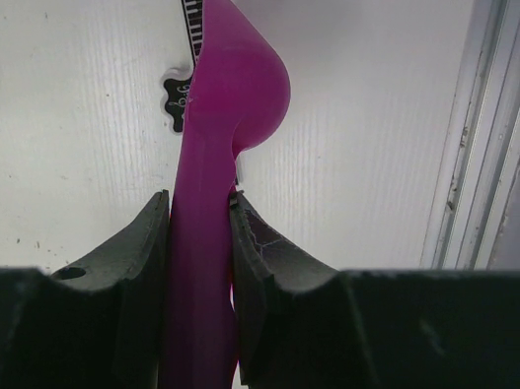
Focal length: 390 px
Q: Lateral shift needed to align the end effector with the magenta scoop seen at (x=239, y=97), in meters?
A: right: 0.017
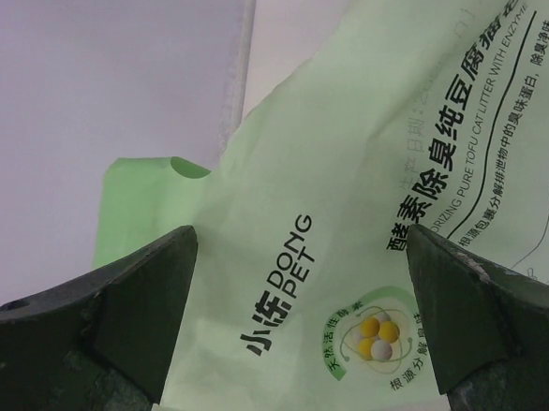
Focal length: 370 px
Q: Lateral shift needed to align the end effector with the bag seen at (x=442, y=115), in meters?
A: right: 0.052
